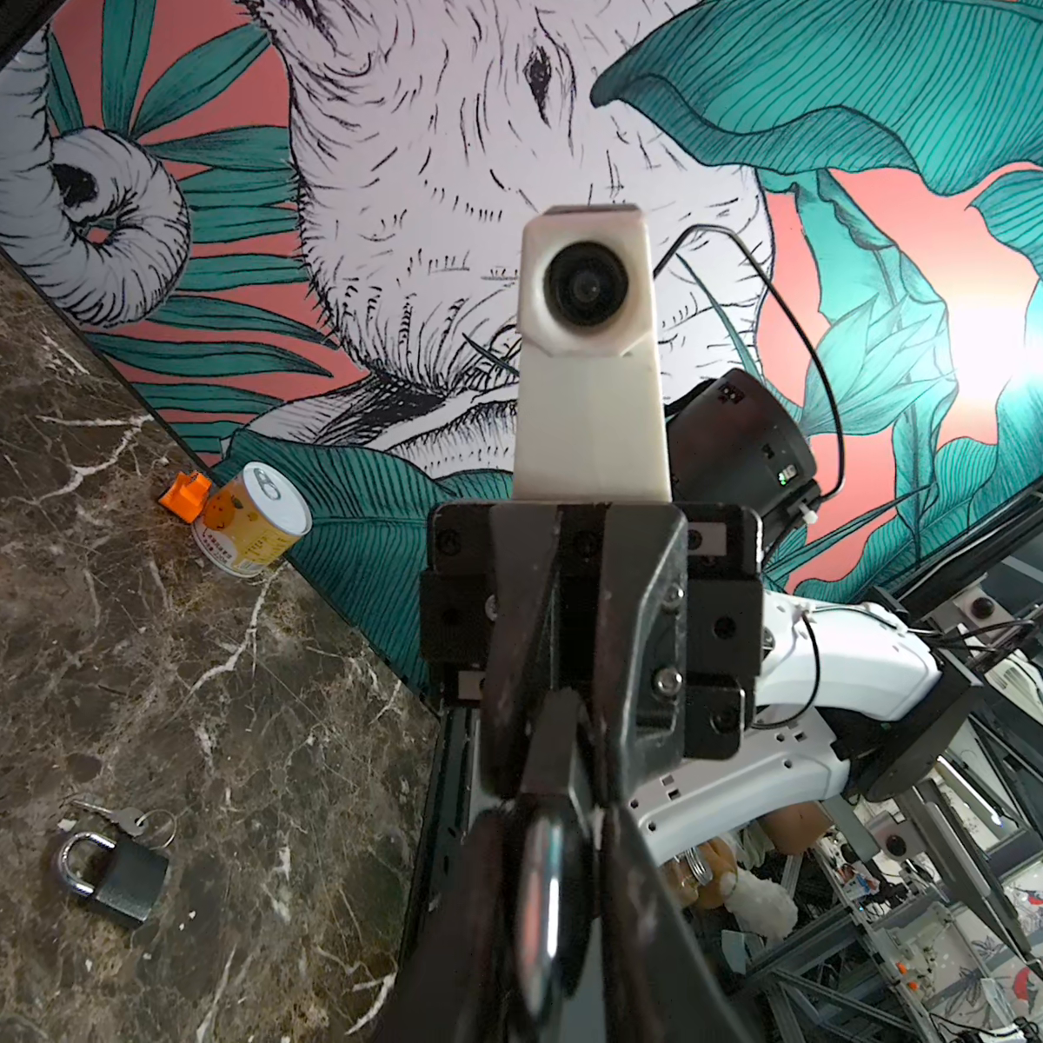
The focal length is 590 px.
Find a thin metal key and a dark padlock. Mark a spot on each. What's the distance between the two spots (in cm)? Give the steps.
Thin metal key: at (133, 820), depth ≈ 32.1 cm
Dark padlock: at (127, 888), depth ≈ 28.9 cm
Gap across the image ≈ 2.5 cm
Depth gap = 32.1 - 28.9 = 3.2 cm
Distance = sqrt(gap across the image^2 + depth gap^2) = sqrt(2.5^2 + 3.2^2) = 4.1 cm
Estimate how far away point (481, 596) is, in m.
0.18
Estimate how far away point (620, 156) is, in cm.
58.8
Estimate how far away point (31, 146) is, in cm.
55.8
